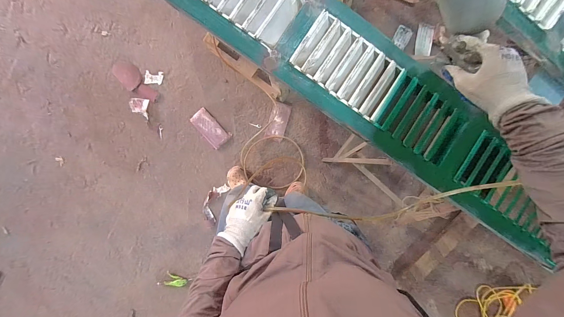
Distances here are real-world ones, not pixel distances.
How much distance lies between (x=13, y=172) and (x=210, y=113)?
1033mm

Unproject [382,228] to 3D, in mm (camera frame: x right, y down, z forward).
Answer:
(589, 411, 1410)

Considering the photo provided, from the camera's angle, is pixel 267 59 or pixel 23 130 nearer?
pixel 267 59

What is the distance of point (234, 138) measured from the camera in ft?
4.38

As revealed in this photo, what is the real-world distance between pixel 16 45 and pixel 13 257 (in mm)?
1079

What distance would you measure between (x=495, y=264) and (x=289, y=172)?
138.6 cm

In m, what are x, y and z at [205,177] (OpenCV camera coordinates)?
(-0.418, 0.104, 1.316)

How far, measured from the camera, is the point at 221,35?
0.64 metres

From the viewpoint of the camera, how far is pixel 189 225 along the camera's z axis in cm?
130.7

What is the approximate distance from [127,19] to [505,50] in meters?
1.61

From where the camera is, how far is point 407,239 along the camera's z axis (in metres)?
1.43

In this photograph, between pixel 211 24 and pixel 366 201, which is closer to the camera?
pixel 211 24

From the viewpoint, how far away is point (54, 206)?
1242 millimetres

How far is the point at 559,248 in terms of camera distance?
0.28 metres

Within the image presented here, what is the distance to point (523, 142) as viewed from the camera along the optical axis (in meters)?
0.30

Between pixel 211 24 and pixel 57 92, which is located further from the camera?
pixel 57 92

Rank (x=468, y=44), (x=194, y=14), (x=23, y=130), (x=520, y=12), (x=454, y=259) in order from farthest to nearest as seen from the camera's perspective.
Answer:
(x=454, y=259)
(x=23, y=130)
(x=520, y=12)
(x=194, y=14)
(x=468, y=44)

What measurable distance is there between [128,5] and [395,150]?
152.5 cm

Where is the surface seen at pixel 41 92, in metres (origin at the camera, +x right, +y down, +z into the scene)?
(-1.227, -0.335, 1.225)

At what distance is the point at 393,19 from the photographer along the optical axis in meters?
1.42

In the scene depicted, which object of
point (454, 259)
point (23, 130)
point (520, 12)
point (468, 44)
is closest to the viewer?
point (468, 44)

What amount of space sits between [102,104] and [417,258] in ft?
6.44

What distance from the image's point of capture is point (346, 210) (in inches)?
55.27
